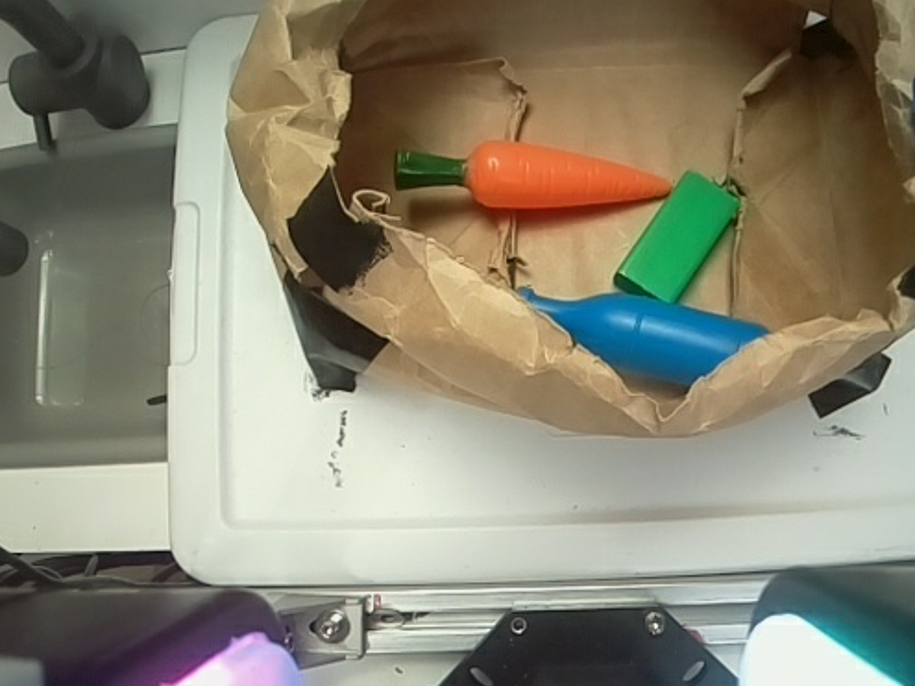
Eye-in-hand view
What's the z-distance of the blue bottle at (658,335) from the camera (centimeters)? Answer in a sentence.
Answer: The blue bottle at (658,335) lies at roughly 26 centimeters from the camera.
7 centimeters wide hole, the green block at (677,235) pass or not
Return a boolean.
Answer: True
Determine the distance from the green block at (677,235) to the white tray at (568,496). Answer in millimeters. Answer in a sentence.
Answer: In the real scene, the green block at (677,235) and the white tray at (568,496) are separated by 130 millimeters, point to point.
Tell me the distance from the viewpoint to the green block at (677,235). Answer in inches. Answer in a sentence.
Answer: The green block at (677,235) appears at a camera distance of 11 inches.
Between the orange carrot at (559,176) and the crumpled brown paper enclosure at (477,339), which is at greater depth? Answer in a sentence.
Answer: Comparing the orange carrot at (559,176) with the crumpled brown paper enclosure at (477,339), the object at greater depth is the orange carrot.
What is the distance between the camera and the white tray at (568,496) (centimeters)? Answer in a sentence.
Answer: The camera is separated from the white tray at (568,496) by 29 centimeters.
